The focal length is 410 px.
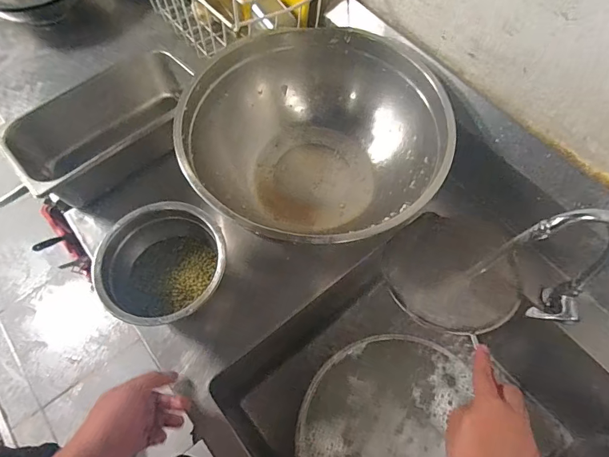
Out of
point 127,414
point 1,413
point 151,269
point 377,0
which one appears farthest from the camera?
point 1,413

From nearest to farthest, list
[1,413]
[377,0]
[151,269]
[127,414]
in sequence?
[127,414] < [151,269] < [377,0] < [1,413]

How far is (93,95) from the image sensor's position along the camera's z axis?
2.220 ft

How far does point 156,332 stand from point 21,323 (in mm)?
1055

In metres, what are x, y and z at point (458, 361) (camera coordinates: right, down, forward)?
(0.253, 0.218, 0.667)

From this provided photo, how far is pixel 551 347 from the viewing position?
833mm

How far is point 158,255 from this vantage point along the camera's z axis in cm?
58.5

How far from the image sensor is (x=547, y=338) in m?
0.839

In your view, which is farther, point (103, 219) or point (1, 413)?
point (1, 413)

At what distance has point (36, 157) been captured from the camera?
0.638 meters

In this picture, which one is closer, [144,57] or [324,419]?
[324,419]

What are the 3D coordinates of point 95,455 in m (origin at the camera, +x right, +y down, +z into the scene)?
(-0.208, 0.225, 0.403)

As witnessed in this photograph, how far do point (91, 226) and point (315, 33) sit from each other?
1.519 feet

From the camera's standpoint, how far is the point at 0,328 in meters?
1.325

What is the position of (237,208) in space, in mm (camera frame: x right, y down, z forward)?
(-105, -31, 635)

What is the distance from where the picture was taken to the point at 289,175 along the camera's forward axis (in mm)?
697

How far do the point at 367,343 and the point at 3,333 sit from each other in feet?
4.208

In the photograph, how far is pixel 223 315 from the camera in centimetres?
65.4

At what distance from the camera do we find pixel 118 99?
0.711 m

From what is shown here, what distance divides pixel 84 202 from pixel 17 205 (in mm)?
1098

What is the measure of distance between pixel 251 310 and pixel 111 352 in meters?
0.896

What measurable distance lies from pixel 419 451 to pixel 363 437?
87mm

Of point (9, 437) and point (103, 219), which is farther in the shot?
point (9, 437)
